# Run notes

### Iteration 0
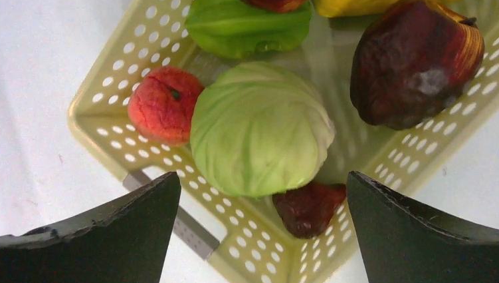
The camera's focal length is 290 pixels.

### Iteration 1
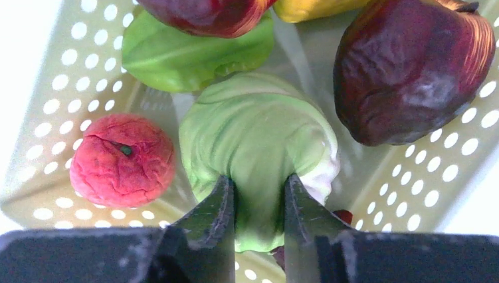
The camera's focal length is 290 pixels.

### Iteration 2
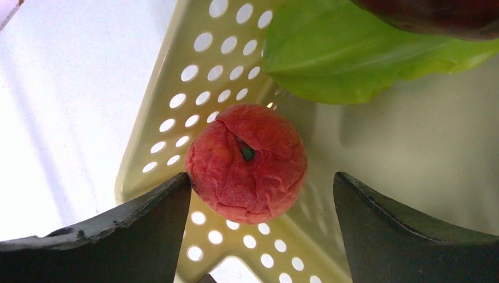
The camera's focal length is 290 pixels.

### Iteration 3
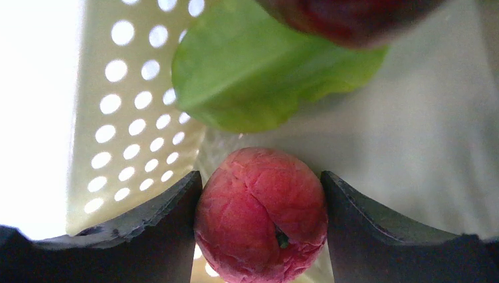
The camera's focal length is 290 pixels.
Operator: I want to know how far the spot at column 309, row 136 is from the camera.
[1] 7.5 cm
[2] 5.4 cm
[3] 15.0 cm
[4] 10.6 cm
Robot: [3]
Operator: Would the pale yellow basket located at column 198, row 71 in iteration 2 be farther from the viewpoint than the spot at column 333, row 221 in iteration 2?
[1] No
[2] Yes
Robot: [1]
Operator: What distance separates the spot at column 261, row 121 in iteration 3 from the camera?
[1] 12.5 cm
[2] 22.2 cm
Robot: [1]
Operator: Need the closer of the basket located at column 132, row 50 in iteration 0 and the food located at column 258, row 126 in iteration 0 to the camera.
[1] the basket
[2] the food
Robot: [2]
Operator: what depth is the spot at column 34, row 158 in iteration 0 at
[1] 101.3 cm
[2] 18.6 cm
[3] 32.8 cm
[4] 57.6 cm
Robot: [3]
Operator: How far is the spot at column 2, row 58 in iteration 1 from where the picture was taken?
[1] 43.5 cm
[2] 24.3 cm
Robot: [2]
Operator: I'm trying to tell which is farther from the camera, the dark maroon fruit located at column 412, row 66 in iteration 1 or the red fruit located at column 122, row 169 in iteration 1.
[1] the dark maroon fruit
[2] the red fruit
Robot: [2]
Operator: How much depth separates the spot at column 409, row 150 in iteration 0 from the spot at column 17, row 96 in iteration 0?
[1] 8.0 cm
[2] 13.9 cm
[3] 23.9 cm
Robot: [2]
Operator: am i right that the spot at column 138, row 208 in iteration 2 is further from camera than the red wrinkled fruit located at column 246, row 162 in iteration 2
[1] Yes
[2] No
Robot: [2]
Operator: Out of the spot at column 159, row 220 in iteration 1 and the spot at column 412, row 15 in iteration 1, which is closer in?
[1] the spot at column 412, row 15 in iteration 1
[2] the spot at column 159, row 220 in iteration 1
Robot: [1]
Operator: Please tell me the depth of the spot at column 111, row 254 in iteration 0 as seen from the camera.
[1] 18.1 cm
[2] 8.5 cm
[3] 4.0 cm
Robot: [2]
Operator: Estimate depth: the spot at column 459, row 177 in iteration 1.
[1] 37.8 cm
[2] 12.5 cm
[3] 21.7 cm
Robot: [2]
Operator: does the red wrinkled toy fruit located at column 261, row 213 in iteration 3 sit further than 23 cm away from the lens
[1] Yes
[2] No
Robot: [2]
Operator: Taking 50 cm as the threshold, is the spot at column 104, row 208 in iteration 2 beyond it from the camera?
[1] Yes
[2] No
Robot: [2]
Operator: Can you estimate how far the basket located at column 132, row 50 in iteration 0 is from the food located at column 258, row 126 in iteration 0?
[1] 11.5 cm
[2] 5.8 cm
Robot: [1]
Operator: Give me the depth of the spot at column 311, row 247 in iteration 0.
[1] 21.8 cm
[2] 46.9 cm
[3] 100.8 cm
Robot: [1]
